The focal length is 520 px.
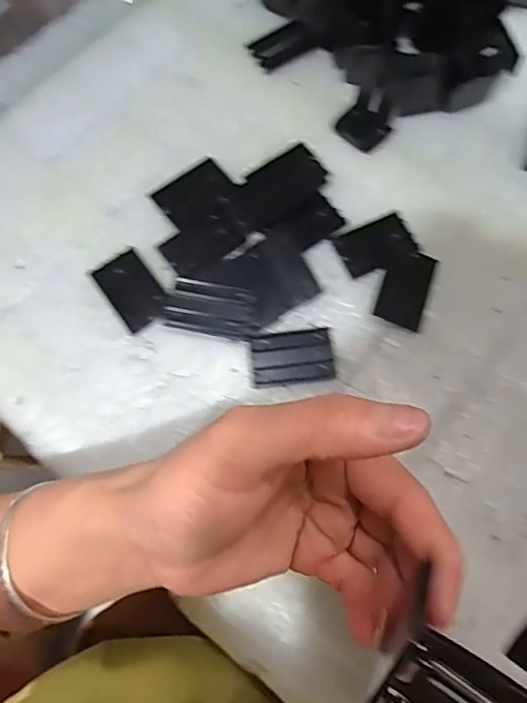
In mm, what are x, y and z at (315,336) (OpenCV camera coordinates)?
(35, -10, 343)

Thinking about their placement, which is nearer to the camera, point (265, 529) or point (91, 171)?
point (265, 529)

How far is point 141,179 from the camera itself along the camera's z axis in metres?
0.36

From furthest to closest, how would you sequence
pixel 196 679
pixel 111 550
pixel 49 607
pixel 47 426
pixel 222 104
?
pixel 222 104, pixel 196 679, pixel 47 426, pixel 49 607, pixel 111 550

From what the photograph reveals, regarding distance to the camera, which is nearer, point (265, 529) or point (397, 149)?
point (265, 529)

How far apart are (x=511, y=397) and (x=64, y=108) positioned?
37.7 cm

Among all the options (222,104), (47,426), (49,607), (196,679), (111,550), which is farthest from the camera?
(222,104)

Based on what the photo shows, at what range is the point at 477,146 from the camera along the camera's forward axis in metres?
0.39

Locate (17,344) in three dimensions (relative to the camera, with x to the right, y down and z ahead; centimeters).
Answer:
(-15.9, -0.4, 33.6)

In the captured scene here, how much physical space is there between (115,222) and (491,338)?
10.56 inches

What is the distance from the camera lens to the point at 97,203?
361 millimetres

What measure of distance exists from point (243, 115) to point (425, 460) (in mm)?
278

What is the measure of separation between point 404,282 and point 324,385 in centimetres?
8.9

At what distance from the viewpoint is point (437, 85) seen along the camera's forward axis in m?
0.38

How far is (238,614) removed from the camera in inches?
11.42

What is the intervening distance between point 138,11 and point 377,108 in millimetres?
214

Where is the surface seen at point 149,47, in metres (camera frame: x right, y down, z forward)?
(-0.089, -0.236, 0.402)

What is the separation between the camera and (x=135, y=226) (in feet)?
1.18

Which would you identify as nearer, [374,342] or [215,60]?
[374,342]

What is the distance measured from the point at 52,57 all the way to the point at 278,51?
177mm

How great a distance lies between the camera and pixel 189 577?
0.18 m

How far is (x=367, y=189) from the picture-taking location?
1.227ft

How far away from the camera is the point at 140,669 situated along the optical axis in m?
0.36
